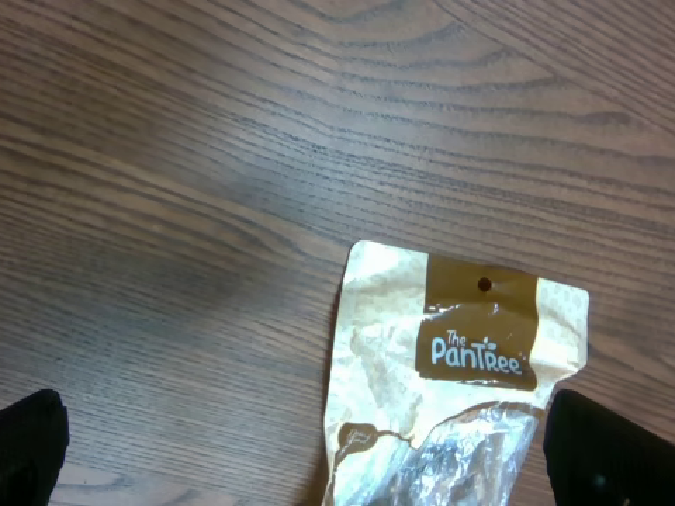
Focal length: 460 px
How far back from the lens is pixel 144,151, in mm? Answer in JSON. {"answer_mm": 206}
how far between pixel 487,113 and pixel 184,360
Answer in mm. Answer in JSON. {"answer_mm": 205}
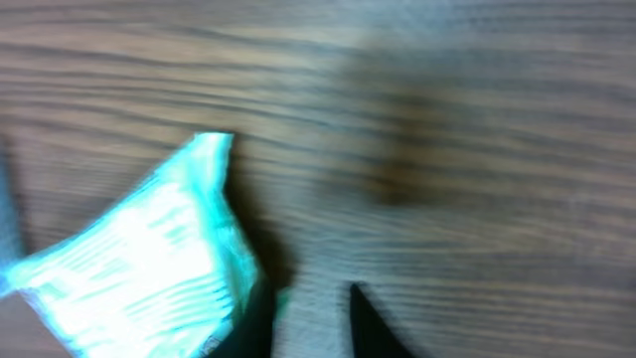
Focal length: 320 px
How far back from the lens is pixel 141,218, in mm? Answer in JSON. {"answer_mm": 122}
how far between pixel 452,143 and pixel 468,171
Answer in mm. Answer in JSON. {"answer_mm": 11}
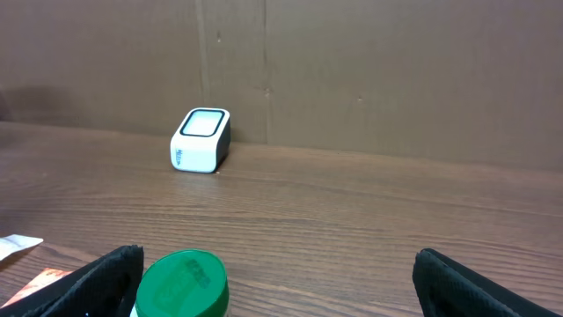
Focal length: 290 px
How far back from the lens is pixel 317,133, in mm? Answer in JSON. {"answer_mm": 626}
how far between pixel 467,81 and pixel 347,238
Answer in mm. Answer in JSON. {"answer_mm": 385}
